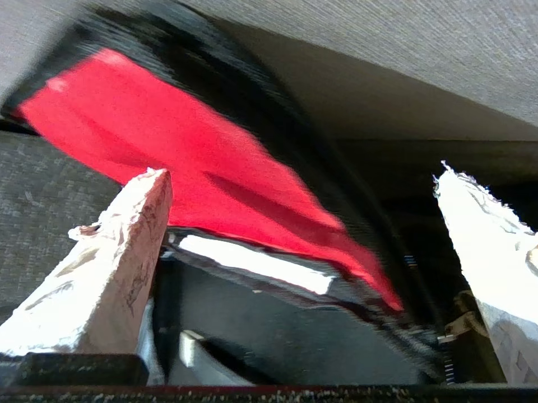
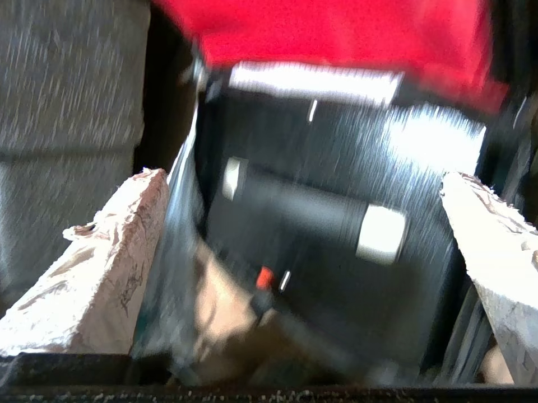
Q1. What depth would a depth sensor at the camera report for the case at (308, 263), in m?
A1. 0.315 m.

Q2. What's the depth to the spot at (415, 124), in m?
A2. 0.225 m.

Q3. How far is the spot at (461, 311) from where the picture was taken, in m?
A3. 0.219 m.

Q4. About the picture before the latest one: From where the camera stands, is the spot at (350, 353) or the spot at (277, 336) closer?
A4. The spot at (350, 353).

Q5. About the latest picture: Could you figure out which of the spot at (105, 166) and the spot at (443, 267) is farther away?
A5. The spot at (105, 166).

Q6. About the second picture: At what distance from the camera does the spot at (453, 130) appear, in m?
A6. 0.207 m.

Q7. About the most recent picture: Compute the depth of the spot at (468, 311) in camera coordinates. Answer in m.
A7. 0.213 m.

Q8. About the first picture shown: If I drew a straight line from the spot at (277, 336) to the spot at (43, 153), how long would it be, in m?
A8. 0.472 m.

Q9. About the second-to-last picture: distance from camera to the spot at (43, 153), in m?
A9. 0.542 m.

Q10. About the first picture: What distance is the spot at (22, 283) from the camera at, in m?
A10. 0.545 m.

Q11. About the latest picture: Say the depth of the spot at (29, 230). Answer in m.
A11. 0.607 m.

